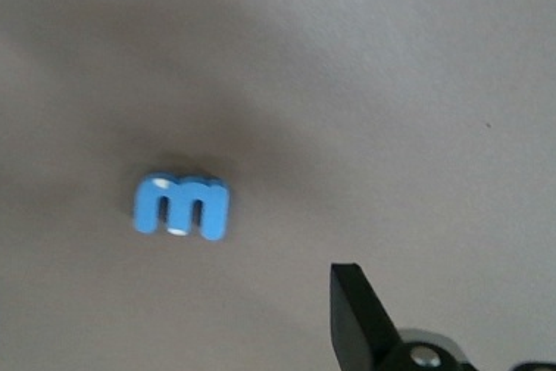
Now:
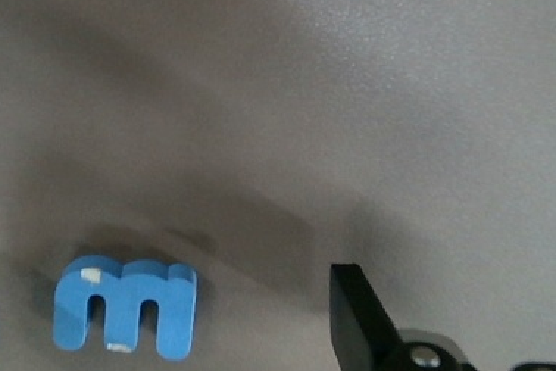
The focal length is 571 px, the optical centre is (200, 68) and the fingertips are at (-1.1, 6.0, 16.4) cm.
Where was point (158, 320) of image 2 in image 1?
[202, 213]
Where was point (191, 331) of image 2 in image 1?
[225, 221]
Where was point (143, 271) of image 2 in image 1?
[194, 181]
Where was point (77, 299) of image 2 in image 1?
[150, 199]
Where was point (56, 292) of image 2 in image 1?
[136, 193]
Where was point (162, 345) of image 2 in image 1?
[205, 230]
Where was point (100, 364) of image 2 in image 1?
[166, 242]
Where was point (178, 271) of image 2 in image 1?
[216, 183]
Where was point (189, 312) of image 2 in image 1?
[223, 209]
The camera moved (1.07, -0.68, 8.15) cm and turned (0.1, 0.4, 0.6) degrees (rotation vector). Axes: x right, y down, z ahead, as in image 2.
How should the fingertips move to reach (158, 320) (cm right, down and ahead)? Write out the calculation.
Same point in image 1: (202, 213)
Lens distortion: small
With the camera's turn undone = (202, 213) rotated by (-0.1, -0.4, -0.6) degrees = (200, 214)
Shift in y = 214 - 320 = -106 px
Pixels from centre = 214 - 68 = 146 px
Depth = (focal length * move down - pixels from centre * move ahead) / shift = (571 * (-0.68) - 146 * 8.15) / (-106) = (-388.28 - 1189.9) / (-106) = -1578.18 / (-106) = 14.9 cm
Right of the camera = (x - centre x) * depth / focal length = (158 - 200) * 14.9 / 571 = -1.1 cm
Down from the camera = (y - centre y) * depth / focal length = (320 - 68) * 14.9 / 571 = 6.6 cm
Offset = (right, down, depth) - fingertips = (-1.1, 6.6, 14.9) - (-1.1, 6.0, 16.4) = (0.0, 0.6, -1.5) cm
Would the fingertips close on that exact spot? yes
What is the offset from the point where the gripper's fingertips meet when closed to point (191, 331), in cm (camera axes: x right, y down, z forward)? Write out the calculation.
Same point in image 1: (225, 221)
Lens distortion: small
With the camera's turn undone = (225, 221) rotated by (-0.1, -0.4, -0.6) degrees = (223, 222)
Shift in y = 222 - 331 = -109 px
Pixels from centre = 222 - 68 = 154 px
Depth = (focal length * move down - pixels from centre * move ahead) / shift = (571 * (-0.68) - 154 * 8.15) / (-109) = (-388.28 - 1255.1) / (-109) = -1643.38 / (-109) = 15.1 cm
Right of the camera = (x - centre x) * depth / focal length = (191 - 200) * 15.1 / 571 = -0.2 cm
Down from the camera = (y - centre y) * depth / focal length = (331 - 68) * 15.1 / 571 = 7.0 cm
Offset = (right, down, depth) - fingertips = (-0.2, 7.0, 15.1) - (-1.1, 6.0, 16.4) = (0.9, 1.0, -1.3) cm
Would the fingertips close on that exact spot? yes
